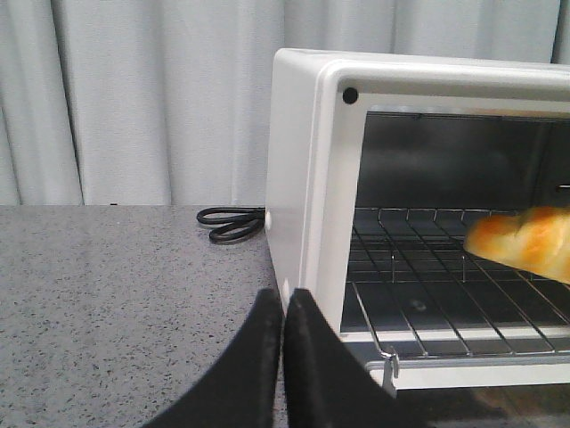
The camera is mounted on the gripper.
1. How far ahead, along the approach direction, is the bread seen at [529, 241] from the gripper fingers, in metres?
0.161 m
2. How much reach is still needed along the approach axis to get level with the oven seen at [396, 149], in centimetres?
36.5 cm
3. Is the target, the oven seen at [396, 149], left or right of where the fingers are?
right
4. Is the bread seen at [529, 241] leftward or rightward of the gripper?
right
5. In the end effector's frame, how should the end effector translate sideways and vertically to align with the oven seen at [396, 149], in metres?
right by 0.126 m / down by 0.047 m
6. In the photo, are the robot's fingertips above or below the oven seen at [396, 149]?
below
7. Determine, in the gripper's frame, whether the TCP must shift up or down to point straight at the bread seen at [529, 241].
down
